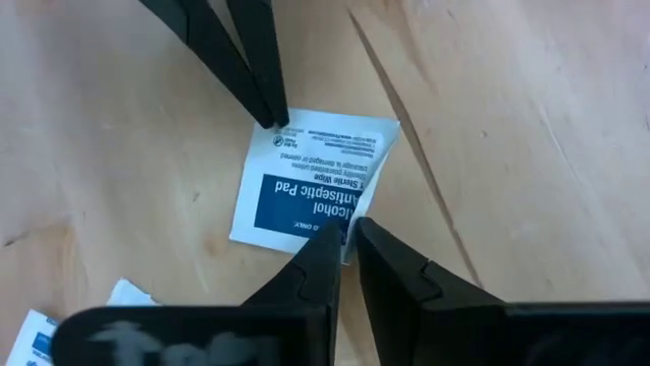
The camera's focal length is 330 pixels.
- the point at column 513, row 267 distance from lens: 10.3 cm.
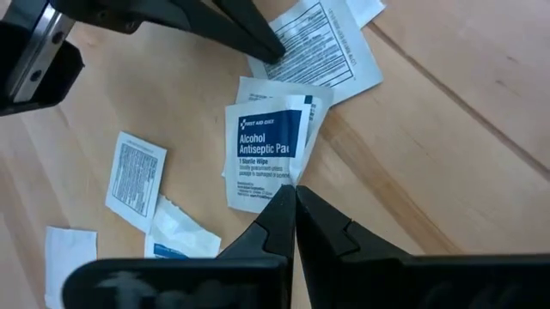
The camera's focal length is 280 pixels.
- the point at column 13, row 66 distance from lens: 11.7 cm.
